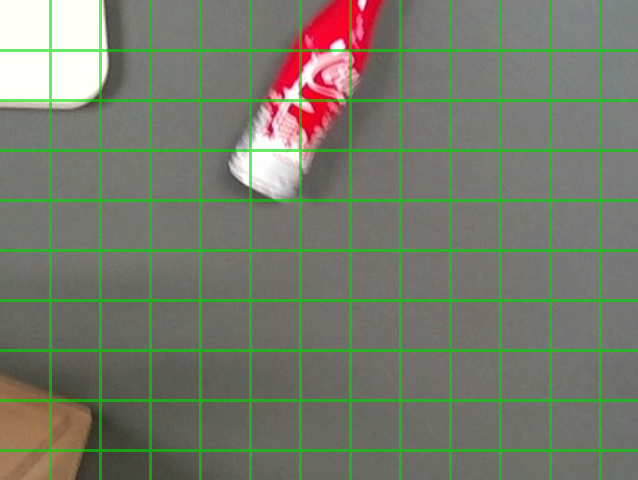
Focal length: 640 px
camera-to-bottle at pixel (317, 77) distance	45.1 cm
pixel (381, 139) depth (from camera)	50.4 cm
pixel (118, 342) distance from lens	55.6 cm
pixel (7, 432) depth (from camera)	49.2 cm
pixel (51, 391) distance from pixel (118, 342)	7.9 cm
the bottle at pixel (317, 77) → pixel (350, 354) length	23.3 cm
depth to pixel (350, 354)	54.7 cm
